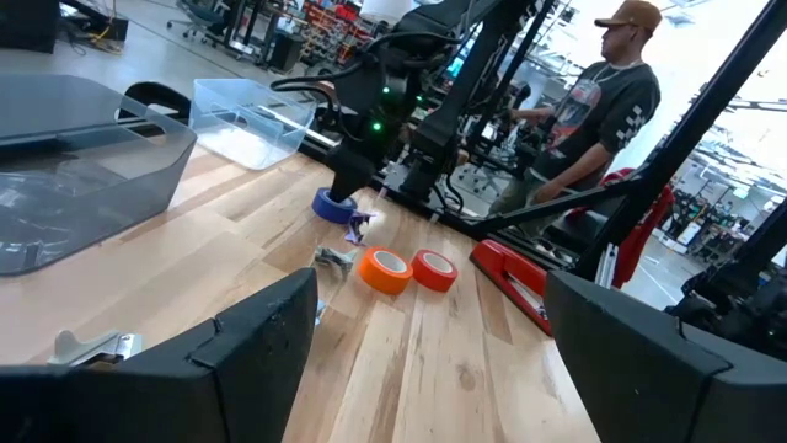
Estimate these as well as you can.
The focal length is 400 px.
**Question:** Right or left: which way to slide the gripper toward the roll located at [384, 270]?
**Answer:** Left

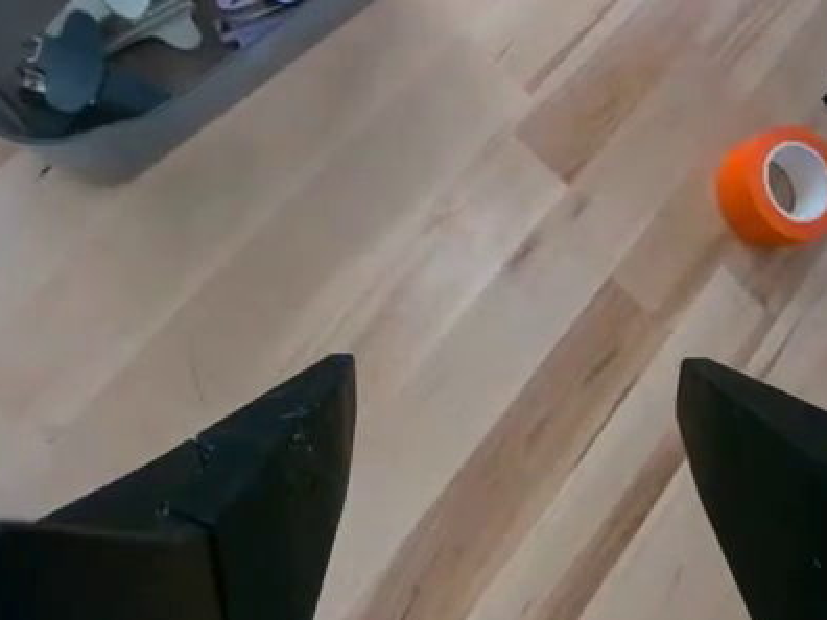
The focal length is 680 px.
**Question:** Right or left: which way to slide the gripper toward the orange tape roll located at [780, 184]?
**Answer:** Right

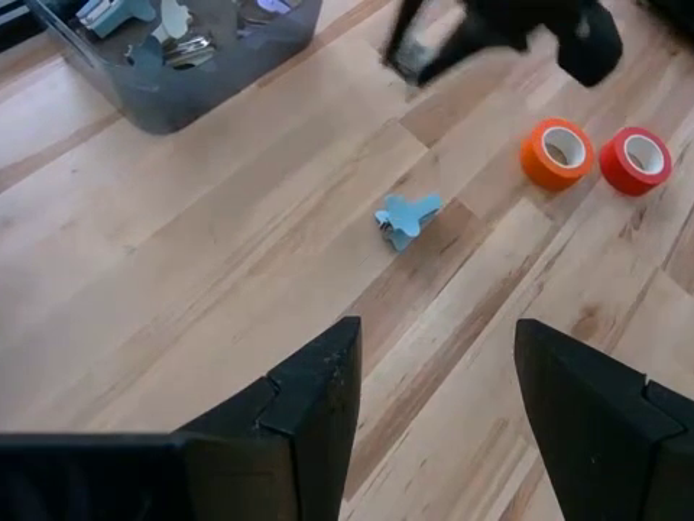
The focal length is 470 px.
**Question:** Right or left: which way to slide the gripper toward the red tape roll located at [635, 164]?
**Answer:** Right

